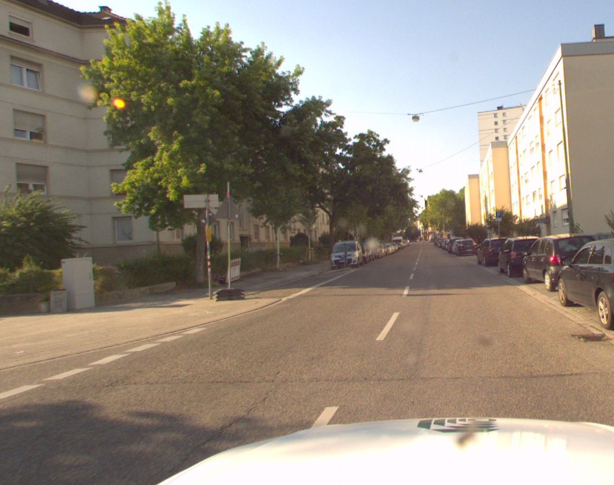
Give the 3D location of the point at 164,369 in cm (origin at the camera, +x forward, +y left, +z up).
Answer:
(707, 170, -162)

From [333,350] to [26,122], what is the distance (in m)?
31.7

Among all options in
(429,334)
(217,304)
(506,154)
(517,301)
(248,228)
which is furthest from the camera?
(506,154)

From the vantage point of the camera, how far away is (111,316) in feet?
45.9

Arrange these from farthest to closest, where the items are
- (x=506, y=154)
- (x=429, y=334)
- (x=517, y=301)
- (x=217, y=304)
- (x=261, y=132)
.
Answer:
(x=506, y=154) → (x=261, y=132) → (x=217, y=304) → (x=517, y=301) → (x=429, y=334)

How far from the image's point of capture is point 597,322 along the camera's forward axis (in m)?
7.58

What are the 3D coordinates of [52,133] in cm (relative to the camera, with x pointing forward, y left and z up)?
(3450, 1426, 646)

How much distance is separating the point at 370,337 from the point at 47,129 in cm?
3168

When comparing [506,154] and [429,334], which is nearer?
[429,334]

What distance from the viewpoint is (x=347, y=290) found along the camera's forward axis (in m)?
16.4

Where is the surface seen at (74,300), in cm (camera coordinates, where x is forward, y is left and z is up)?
(1586, 600, -159)

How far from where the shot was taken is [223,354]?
769 cm

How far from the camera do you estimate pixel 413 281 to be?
18.9 meters

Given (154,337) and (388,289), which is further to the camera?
(388,289)

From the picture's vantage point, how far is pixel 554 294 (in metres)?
11.4

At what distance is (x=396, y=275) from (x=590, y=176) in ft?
68.4

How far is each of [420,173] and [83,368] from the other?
50403mm

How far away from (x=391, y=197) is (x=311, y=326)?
120 ft

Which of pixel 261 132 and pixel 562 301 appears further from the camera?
pixel 261 132

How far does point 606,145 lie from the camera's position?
105 feet

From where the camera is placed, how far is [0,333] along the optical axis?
41.4 feet

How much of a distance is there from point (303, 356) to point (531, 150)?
5119cm

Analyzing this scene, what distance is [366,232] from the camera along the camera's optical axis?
73.7m
